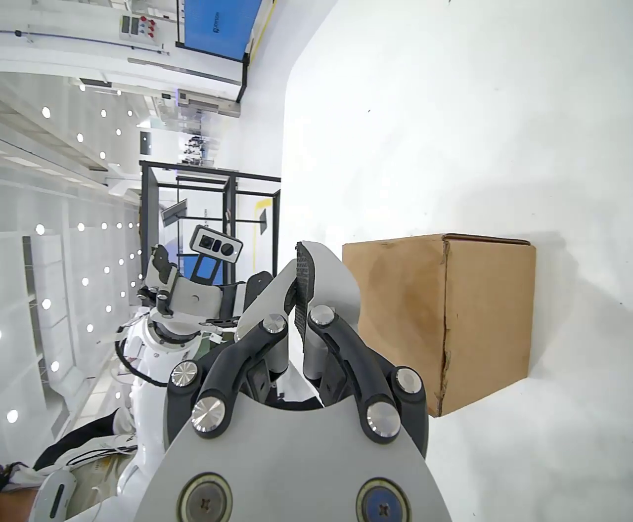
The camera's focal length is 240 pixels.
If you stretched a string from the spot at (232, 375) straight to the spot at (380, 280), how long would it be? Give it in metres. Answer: approximately 0.099 m
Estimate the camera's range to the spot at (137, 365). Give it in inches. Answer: approximately 12.7 in
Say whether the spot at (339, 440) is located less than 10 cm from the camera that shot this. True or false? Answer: true
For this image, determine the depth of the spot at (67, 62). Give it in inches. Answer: approximately 99.7 in
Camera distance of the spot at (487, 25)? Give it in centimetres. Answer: approximately 14.3 cm
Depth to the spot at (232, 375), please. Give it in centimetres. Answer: approximately 6.5 cm
